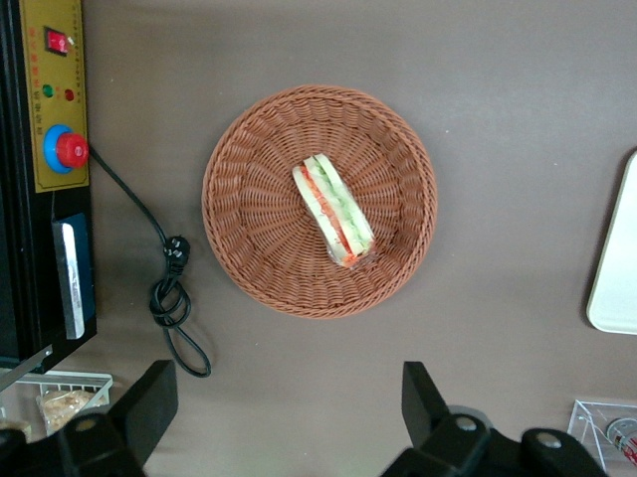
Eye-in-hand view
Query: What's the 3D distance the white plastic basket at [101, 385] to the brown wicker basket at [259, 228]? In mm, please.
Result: 358 mm.
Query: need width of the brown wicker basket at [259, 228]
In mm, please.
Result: 288 mm.
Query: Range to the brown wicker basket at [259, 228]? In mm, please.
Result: 535 mm.
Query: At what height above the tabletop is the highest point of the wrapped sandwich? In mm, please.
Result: 127 mm.
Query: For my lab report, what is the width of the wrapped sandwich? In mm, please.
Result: 50 mm.
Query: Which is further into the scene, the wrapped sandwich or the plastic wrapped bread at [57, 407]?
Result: The plastic wrapped bread.
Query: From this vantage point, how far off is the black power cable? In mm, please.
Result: 579 mm.
